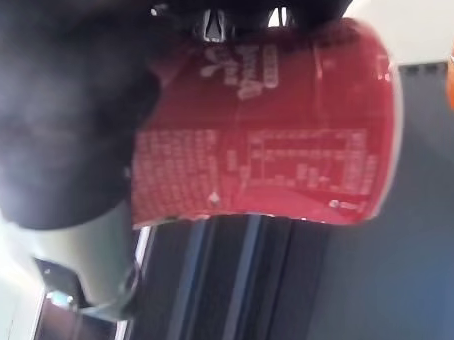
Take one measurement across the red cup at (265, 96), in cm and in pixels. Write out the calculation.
Real size ≈ 5.3 cm
Opposite edges: (265, 28), (267, 215)
Apparent size = √((267 − 265)² + (215 − 28)²) = 187 px
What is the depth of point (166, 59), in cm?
8.1
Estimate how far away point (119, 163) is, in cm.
6.1
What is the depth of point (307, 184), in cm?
7.9
